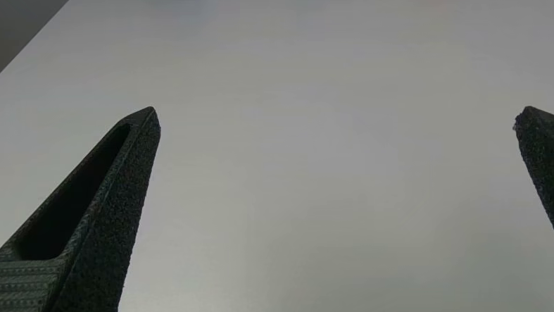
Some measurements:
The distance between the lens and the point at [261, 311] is 22.5 centimetres.
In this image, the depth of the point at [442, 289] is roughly 22.4 centimetres.
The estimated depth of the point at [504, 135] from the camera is 29.7 centimetres.
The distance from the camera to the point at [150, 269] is 24.9 centimetres.
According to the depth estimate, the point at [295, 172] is 29.0 centimetres from the camera.
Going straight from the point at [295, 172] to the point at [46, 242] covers 21.3 centimetres.
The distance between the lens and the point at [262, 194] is 27.9 centimetres.
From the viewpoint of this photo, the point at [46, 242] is 8.3 centimetres away.
